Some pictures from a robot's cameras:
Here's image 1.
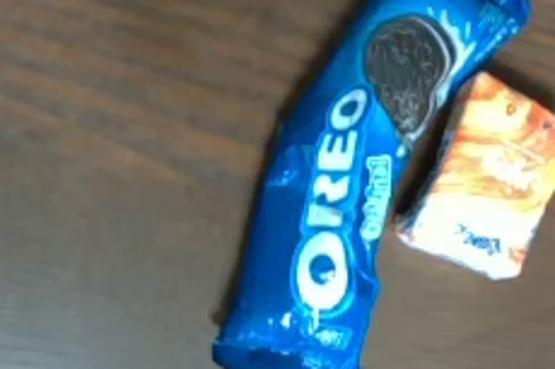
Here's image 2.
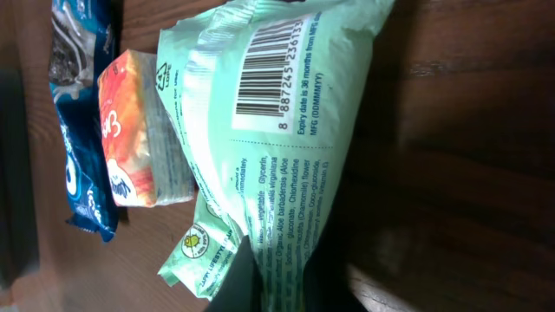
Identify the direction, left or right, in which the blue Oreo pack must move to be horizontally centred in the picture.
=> right
